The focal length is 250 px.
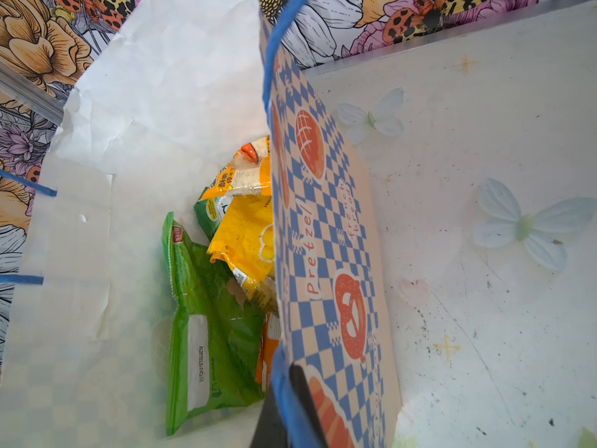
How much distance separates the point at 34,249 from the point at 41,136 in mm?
711

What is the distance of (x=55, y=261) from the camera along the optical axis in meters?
0.175

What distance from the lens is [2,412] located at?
4.83 inches

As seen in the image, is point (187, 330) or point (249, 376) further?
point (249, 376)

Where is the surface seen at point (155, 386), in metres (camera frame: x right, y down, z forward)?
(-0.110, 0.117, 0.181)

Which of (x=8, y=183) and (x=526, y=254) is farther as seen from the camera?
(x=8, y=183)

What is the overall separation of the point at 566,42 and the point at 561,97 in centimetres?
7.9

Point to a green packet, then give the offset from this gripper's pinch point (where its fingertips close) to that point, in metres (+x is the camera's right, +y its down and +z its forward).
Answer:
[207,329], offset (-0.075, 0.032, 0.121)

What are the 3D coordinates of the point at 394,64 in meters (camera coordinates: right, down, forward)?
(0.156, -0.244, 0.433)

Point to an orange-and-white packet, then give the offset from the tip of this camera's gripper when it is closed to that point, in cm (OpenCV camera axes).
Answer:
(243,174), offset (-4.7, -9.7, 14.1)

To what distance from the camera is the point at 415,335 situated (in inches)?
11.69

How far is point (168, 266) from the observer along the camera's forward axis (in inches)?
8.95

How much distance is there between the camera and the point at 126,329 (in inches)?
7.44

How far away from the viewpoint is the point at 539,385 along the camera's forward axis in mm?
250

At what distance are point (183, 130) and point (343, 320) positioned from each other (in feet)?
0.734

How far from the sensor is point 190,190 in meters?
0.302

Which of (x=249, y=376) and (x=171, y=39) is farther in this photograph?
(x=249, y=376)

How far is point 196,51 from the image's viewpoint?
175 mm

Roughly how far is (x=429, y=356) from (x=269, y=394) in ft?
0.927

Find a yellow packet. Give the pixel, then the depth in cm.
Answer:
(246, 240), 21.6 cm
